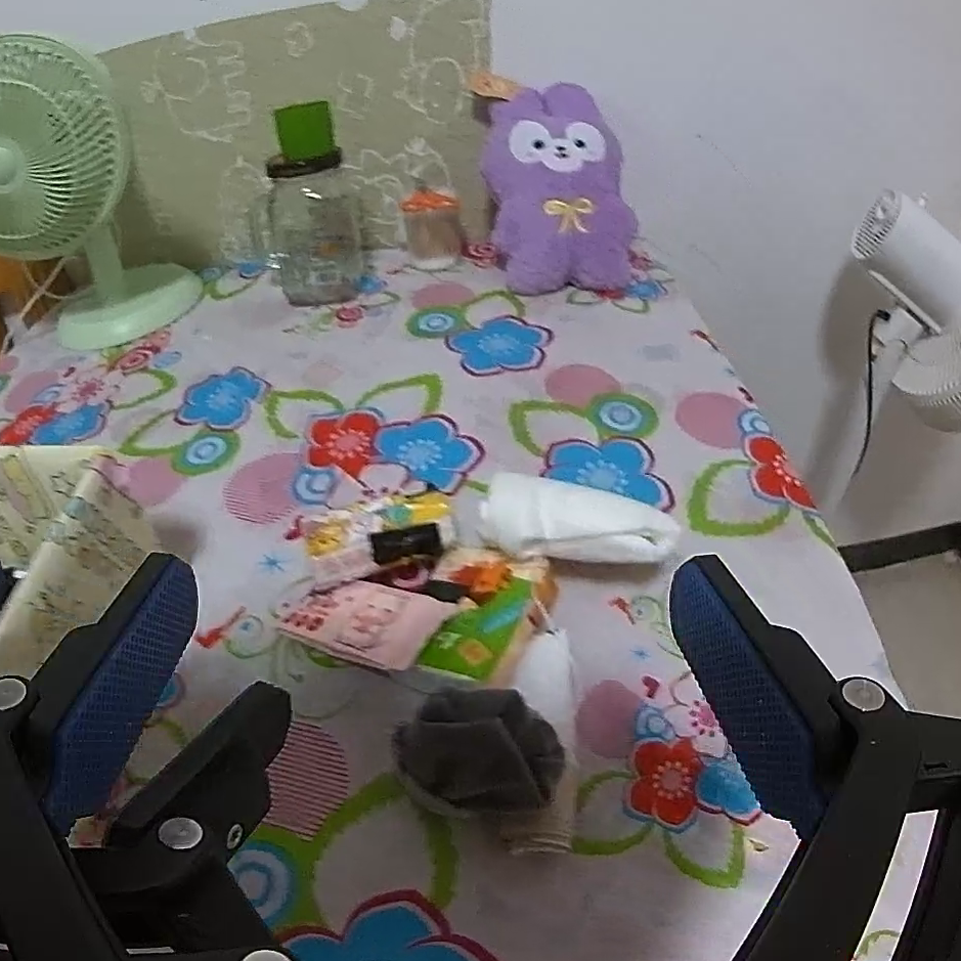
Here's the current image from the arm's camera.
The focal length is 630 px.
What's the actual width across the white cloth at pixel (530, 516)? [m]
Approx. 0.03 m.

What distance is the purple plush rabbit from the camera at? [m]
Approx. 0.54 m.

